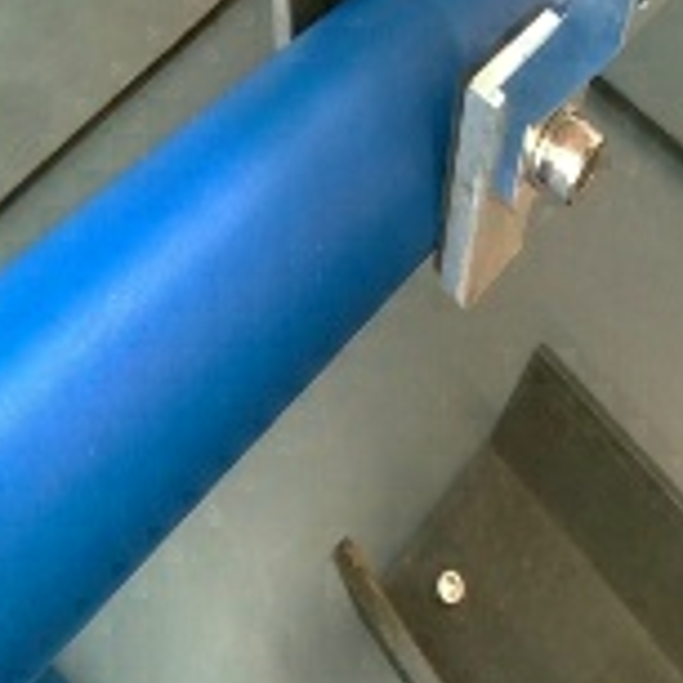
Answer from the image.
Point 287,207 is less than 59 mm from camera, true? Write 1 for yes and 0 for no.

0

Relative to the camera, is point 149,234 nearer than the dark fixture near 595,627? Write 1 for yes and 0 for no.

1

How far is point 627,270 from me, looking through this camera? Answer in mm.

Somewhere near 323 mm.

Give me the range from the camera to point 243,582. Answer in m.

0.297 m from the camera.

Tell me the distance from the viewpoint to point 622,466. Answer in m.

It's about 0.260 m away.

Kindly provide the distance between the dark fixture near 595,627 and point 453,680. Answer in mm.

That's roughly 57 mm.

